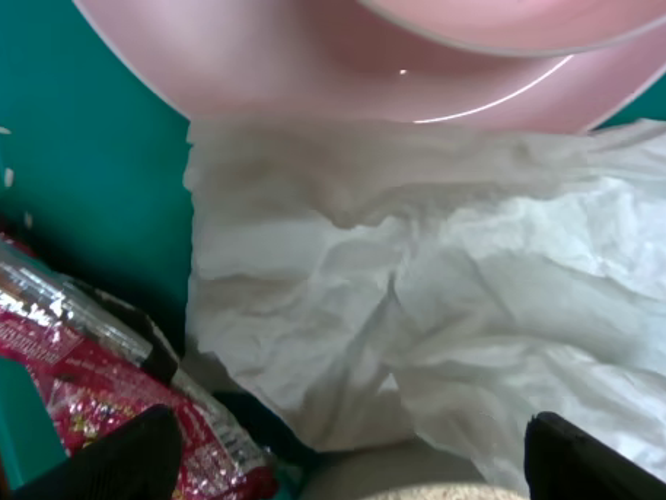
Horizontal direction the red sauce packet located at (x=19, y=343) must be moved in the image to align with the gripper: right.
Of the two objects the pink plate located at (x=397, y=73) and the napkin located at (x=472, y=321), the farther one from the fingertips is the pink plate.
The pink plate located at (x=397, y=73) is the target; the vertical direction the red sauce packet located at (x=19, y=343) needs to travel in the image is up.
